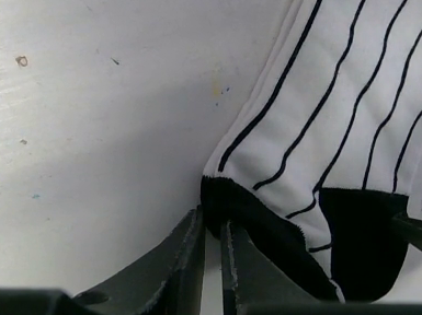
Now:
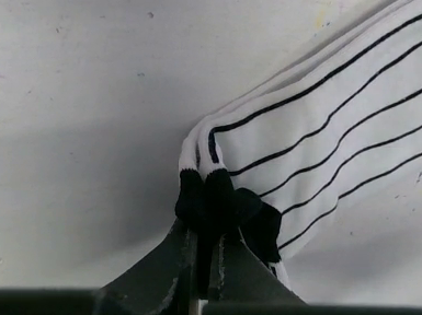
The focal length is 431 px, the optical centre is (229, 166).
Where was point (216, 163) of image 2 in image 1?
moved
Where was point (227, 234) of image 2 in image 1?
on the gripper
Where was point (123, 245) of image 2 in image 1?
out of view
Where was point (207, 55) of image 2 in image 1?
[99, 158]
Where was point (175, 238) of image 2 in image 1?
on the gripper
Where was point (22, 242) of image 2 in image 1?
out of view
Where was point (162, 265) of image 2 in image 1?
on the gripper
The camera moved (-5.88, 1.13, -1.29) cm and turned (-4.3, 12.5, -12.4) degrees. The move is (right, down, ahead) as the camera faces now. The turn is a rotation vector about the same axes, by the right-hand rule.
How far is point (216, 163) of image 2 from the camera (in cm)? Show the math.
In image 1: it moved, so can't triangulate
Depth ≈ 14.0 cm
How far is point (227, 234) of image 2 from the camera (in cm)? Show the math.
In image 1: it moves with the camera, so can't triangulate
Depth ≈ 11.5 cm
